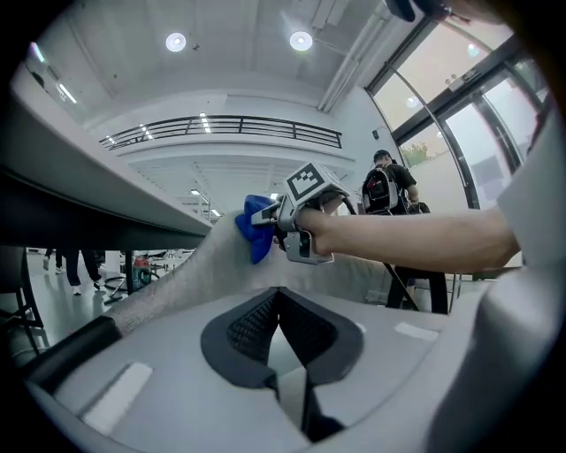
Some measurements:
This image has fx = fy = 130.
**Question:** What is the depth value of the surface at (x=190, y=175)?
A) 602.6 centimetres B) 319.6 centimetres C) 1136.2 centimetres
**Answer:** B

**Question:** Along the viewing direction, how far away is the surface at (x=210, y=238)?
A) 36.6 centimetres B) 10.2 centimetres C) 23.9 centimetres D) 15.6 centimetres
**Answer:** C

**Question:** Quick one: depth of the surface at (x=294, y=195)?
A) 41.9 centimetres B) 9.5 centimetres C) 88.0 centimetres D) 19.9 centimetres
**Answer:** D

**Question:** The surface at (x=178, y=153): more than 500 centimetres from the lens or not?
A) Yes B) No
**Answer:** B

